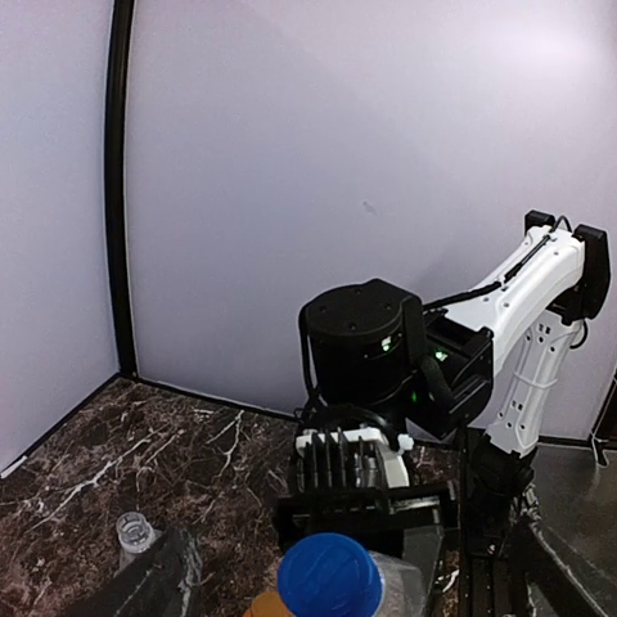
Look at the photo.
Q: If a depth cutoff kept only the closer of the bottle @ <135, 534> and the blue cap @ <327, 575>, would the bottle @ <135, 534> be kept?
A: no
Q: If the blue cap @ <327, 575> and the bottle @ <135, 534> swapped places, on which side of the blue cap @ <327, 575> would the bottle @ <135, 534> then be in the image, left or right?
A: right
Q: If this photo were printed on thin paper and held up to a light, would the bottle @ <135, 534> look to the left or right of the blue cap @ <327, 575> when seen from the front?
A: left
